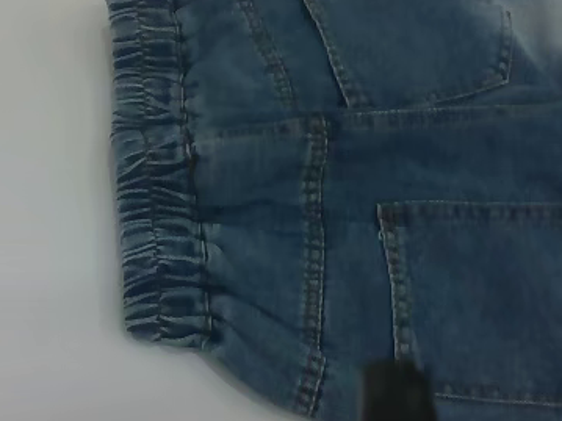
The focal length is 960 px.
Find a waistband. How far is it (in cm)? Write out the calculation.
Position in the image: (158, 172)
Endpoints: (116, 167), (191, 162)
Size in the image = sqrt((191 - 116)^2 + (167 - 162)^2) = 75 px
Actual size: about 4.1 cm
Distance from the camera = focal length * actual size / size in the image = 960 * 4.1 / 75 = 52.5 cm
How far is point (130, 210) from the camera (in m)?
0.510
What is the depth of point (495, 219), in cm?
51.3
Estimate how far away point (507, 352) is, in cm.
47.3
